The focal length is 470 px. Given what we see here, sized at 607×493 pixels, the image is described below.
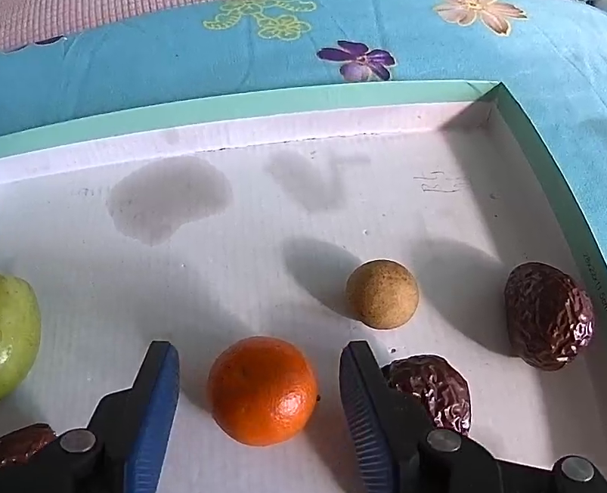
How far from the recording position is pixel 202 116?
21.6cm

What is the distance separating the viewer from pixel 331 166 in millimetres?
224

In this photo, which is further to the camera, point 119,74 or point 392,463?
point 119,74

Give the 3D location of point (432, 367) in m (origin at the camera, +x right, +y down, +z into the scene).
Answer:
(0.040, 0.037, 0.136)

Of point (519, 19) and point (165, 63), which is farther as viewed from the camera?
point (519, 19)

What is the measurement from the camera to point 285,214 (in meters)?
0.208

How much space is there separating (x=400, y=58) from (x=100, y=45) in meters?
0.213

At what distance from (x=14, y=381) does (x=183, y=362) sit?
6.8cm

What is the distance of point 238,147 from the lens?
0.231m

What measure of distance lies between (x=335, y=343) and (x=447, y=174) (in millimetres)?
105

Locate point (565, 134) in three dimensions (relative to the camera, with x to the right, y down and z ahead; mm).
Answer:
(158, -65, 240)

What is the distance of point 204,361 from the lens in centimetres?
17.0

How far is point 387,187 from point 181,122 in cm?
10.5

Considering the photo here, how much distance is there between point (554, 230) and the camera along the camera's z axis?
0.191 metres

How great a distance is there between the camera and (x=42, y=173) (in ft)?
0.728

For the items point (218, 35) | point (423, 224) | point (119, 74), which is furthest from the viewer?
point (218, 35)

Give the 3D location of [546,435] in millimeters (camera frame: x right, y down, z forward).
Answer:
(96, 73, 153)

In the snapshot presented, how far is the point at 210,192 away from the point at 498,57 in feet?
0.717

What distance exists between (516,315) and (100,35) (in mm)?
335

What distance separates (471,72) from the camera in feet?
0.889

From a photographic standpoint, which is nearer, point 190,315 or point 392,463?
point 392,463

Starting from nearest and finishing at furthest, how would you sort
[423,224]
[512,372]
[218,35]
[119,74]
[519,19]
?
[512,372] → [423,224] → [119,74] → [218,35] → [519,19]

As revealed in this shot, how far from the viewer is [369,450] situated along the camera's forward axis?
0.094 metres
